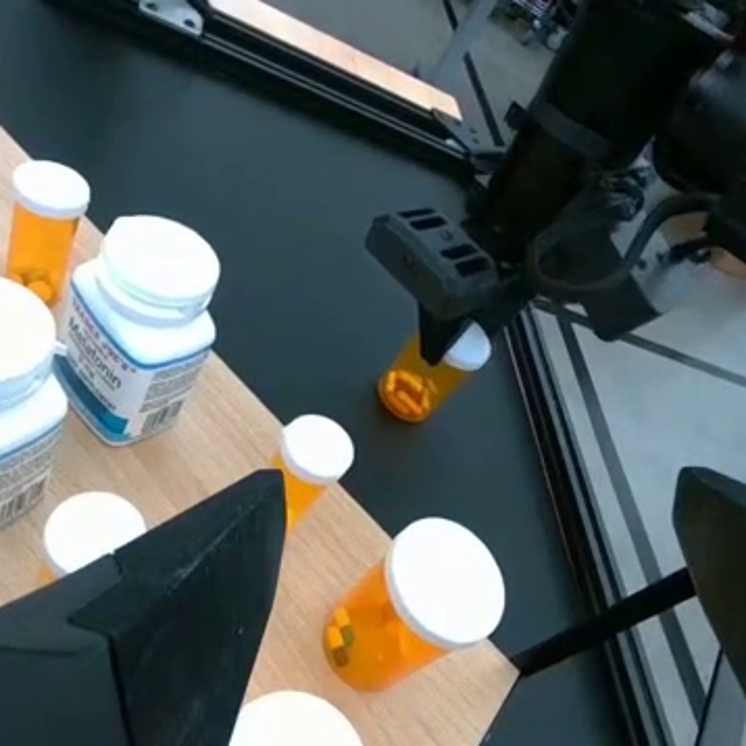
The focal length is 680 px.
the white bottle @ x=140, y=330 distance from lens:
9.2 in
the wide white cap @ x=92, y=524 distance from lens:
7.3 in
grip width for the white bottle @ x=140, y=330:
2.1 in
